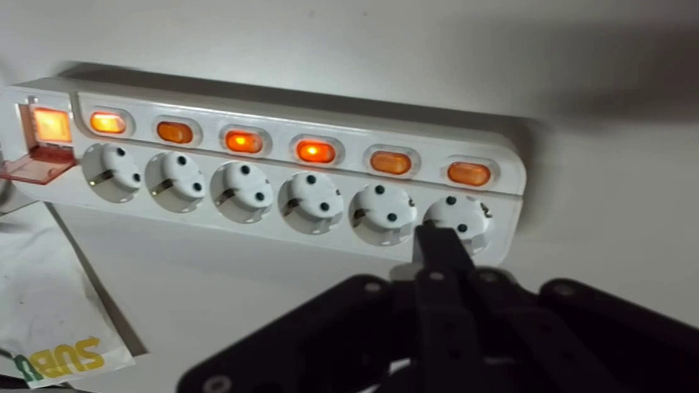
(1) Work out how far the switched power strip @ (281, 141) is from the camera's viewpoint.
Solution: 260 millimeters
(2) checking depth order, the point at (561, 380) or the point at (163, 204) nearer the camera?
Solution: The point at (561, 380)
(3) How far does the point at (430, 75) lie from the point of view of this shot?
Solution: 261 millimeters
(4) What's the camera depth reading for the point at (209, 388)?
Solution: 84 millimeters
